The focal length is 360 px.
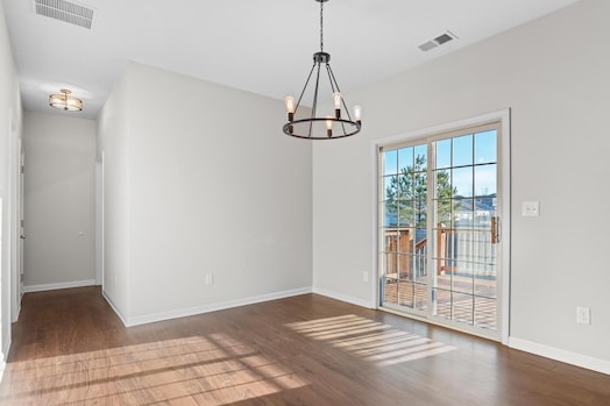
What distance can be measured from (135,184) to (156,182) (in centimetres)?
22

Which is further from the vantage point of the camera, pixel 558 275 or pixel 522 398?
pixel 558 275

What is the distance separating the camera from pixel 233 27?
342cm

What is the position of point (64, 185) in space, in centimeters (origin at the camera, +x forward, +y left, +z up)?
(631, 399, 28)

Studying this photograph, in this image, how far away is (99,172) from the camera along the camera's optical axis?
6.51 metres

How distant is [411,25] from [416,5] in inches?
11.6

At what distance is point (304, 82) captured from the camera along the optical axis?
4.70 meters

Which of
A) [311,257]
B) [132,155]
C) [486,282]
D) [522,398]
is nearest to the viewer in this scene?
[522,398]

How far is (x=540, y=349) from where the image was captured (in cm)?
289

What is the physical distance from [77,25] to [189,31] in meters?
0.96

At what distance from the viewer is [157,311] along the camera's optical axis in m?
4.21

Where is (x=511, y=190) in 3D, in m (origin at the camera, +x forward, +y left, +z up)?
(3.18, -1.91, 0.12)

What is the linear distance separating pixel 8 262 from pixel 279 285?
300cm

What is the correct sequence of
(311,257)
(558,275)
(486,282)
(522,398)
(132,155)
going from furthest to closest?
(311,257)
(132,155)
(486,282)
(558,275)
(522,398)

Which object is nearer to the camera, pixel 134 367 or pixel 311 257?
pixel 134 367

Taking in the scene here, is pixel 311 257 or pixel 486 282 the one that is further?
pixel 311 257

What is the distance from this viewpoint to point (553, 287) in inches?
112

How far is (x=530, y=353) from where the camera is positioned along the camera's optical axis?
2.94m

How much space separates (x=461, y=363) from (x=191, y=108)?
159 inches

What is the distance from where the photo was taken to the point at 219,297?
4658 millimetres

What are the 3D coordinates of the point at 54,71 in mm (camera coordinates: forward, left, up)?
(4515, 2931, 1534)

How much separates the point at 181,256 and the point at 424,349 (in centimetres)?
296

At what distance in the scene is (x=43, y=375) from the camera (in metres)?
2.81
